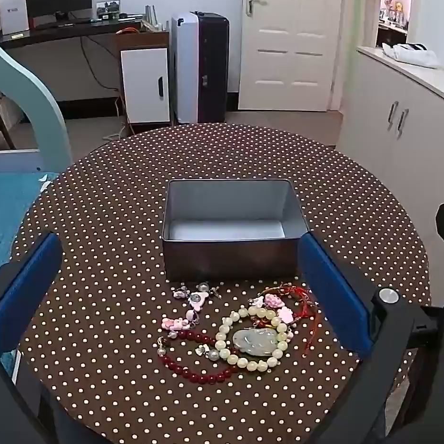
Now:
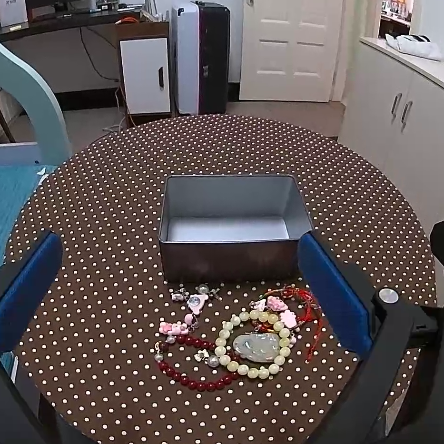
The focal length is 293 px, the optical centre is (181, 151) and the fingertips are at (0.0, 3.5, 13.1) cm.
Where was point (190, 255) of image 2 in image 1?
[191, 253]
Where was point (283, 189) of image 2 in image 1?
[280, 192]
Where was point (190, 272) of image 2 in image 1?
[191, 270]
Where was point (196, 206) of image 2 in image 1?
[197, 209]
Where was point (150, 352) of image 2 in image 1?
[153, 346]
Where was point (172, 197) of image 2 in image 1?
[174, 200]
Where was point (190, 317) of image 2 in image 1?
[191, 313]
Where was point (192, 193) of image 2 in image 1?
[193, 196]
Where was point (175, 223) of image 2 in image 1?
[177, 225]
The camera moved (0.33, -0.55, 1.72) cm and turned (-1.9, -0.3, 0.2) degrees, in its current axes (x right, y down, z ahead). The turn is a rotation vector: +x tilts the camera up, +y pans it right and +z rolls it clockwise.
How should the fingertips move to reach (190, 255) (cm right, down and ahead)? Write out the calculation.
In image 1: (191, 253)
Lens distortion: small
Without the rotation = (191, 253) rotated by (1.9, 0.3, -0.2) degrees = (193, 242)
Parallax in y = 242 - 255 = -13 px
Pixels from centre = 242 - 151 = 91 px
Depth = (focal length × move down - pixels from centre × move ahead) / parallax = (293 × (-0.55) - 91 × 1.72) / (-13) = (-161.15 - 156.52) / (-13) = -317.67 / (-13) = 24.4 cm
Right of the camera ≈ 0.8 cm
Down from the camera ≈ 9.1 cm
From the fingertips = (right, down, depth) - fingertips = (0.8, 9.1, 24.4) - (0.0, 3.5, 13.1) = (0.8, 5.6, 11.3) cm
If I closed now, would that point be between the fingertips? no
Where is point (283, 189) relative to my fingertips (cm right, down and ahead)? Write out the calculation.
In image 1: (280, 192)
Lens distortion: small
Without the rotation = (280, 192) rotated by (1.9, 0.3, -0.2) degrees = (281, 182)
Parallax in y = 182 - 189 = -7 px, too small to triangulate
Estimated depth ≈ 31.9 cm
Right of the camera ≈ 11.7 cm
Down from the camera ≈ 4.3 cm
From the fingertips = (right, down, depth) - fingertips = (11.7, 4.3, 31.9) - (0.0, 3.5, 13.1) = (11.7, 0.8, 18.8) cm
If I closed now, would that point be between the fingertips? no
